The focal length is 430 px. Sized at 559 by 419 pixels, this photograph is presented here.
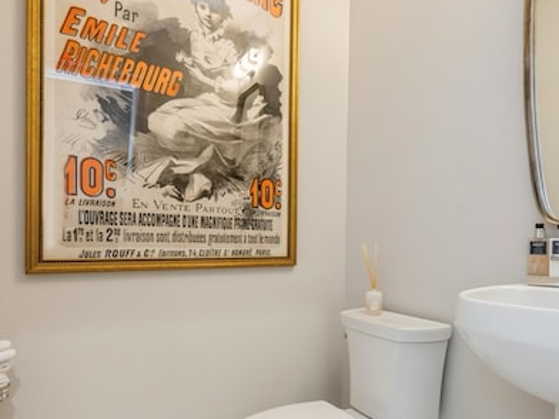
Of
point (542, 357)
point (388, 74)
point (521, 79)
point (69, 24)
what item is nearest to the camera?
point (542, 357)

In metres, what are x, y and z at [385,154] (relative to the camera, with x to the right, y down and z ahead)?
(0.44, -0.22, 1.70)

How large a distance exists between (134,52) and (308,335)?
1235mm

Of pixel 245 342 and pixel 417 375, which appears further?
pixel 245 342

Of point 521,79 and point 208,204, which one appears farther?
point 208,204

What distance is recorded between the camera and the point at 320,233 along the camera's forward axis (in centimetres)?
186

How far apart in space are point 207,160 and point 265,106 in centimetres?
33

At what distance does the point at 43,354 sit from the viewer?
1389mm

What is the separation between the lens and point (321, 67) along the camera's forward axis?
1898mm

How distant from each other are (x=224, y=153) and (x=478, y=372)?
1.18 metres

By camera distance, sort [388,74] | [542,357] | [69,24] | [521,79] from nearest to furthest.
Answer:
1. [542,357]
2. [521,79]
3. [69,24]
4. [388,74]

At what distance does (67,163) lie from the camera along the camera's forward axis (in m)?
1.42

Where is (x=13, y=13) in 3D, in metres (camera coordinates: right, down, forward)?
(-0.74, -0.55, 1.41)

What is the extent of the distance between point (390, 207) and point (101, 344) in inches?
44.4

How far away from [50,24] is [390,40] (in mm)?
1151

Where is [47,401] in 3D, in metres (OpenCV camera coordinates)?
(-0.70, 0.59, 1.38)

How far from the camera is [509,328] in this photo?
2.37ft

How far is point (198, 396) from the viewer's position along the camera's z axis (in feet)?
5.20

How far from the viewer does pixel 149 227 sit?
1527 mm

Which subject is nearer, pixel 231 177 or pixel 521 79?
pixel 521 79

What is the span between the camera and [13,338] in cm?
136

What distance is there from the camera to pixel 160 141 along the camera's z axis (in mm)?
1553

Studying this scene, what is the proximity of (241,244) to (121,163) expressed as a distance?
1.62 ft
